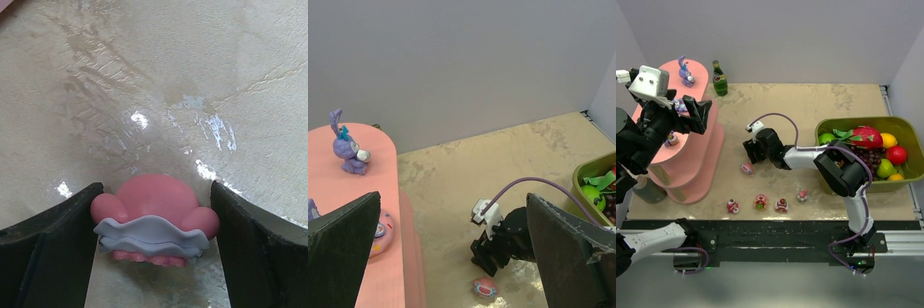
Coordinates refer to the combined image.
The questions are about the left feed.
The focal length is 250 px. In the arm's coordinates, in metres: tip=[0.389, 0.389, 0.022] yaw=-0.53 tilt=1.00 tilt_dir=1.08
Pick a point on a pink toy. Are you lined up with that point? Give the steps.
Pink toy: at (152, 215)
Where the gripper would land if it went straight down: (155, 188)
Error right in the picture ≈ 0.001 m
Error up in the picture ≈ -0.011 m
Picture right, in the arm's axes = (cos(yaw), sin(yaw)) = (cos(-0.53), sin(-0.53)) = (0.863, -0.506)
Picture up, in the arm's axes = (-sin(yaw), cos(yaw)) = (0.506, 0.863)
Move = error right · picture right + error up · picture up = 0.001 · (0.863, -0.506) + (-0.011) · (0.506, 0.863) = (-0.005, -0.010) m
New position = tip + move = (0.389, 0.389) + (-0.005, -0.010) = (0.384, 0.379) m
Distance to move = √((-0.005)² + (-0.010)²) = 0.011 m
Lined up (within 0.02 m)? 0.011 < 0.02, so yes
